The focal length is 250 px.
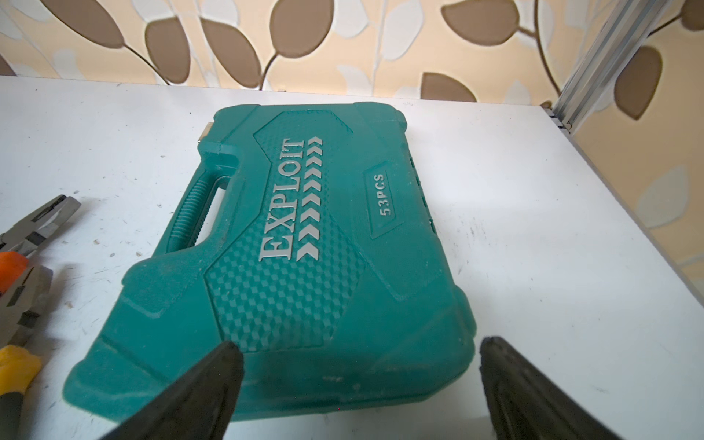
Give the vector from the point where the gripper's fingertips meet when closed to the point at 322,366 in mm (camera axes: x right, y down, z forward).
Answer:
(-16, 15, 19)

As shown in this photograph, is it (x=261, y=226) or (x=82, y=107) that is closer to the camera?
(x=261, y=226)

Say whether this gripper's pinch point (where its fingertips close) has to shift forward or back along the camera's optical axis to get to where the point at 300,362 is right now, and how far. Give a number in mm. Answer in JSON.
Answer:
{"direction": "forward", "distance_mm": 20}

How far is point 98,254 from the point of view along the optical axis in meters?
0.208

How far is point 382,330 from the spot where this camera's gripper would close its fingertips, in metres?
0.033

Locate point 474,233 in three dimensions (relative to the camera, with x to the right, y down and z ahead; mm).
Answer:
(112, 15, 234)

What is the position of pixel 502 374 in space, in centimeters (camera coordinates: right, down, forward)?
(4.6, 4.6, 7.7)

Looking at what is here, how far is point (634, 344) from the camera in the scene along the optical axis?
17.6cm

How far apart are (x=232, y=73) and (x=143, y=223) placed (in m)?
0.276

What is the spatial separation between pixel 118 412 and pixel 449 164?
0.322m

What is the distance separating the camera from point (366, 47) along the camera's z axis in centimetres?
37.2

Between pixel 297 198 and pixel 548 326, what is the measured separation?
20.4cm

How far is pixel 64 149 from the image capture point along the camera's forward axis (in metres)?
0.296

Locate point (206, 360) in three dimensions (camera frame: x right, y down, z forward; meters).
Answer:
(-0.052, 0.047, 0.085)

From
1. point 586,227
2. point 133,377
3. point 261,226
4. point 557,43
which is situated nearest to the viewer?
point 133,377

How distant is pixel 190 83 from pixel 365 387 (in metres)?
0.489

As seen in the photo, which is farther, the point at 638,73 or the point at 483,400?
the point at 638,73

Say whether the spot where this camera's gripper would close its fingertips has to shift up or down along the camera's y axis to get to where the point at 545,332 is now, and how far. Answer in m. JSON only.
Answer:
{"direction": "down", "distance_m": 0.028}

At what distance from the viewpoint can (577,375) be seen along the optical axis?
162 millimetres

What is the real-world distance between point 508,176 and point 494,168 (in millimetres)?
17

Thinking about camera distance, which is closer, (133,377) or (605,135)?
(133,377)

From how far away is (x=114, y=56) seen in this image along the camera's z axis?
37.9cm

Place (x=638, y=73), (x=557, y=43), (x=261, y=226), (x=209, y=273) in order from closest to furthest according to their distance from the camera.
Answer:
(x=209, y=273)
(x=261, y=226)
(x=638, y=73)
(x=557, y=43)

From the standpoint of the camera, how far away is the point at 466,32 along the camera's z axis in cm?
35.9

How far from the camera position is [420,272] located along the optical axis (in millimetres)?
144

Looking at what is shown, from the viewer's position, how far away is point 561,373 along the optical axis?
16.3 centimetres

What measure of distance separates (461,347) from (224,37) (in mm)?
462
